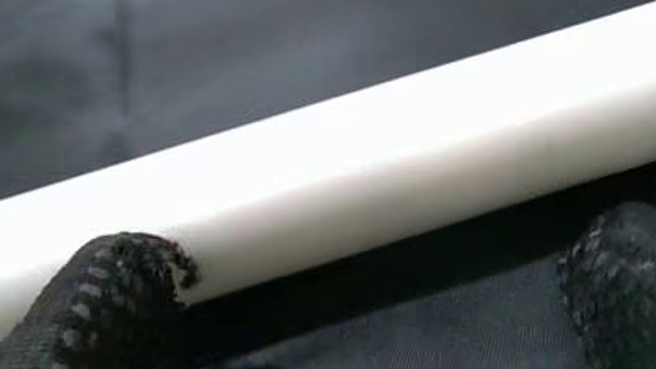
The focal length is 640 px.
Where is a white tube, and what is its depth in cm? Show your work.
Pixel: (394, 160)
Opposite edges: (293, 111), (337, 258)
Size in the image = sqrt((337 - 293)^2 + (258 - 111)^2) = 153 px
Real size ≈ 2.5 cm
Depth = focal length * real size / size in the image = 640 * 2.5 / 153 = 10.5 cm
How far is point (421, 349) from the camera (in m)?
0.111
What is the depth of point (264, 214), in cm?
10.0
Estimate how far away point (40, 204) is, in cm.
10.3
